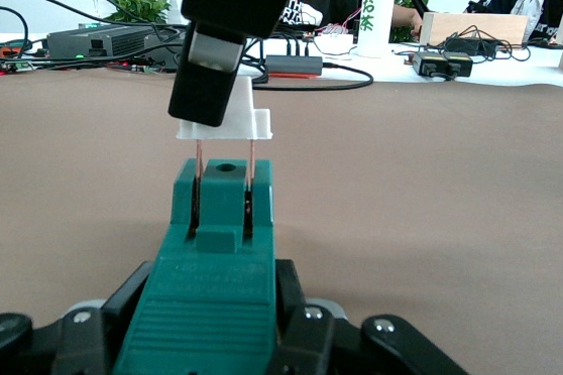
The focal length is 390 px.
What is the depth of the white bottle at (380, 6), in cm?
88.1
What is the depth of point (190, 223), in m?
0.161
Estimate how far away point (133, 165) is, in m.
0.296
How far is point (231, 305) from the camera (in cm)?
12.2
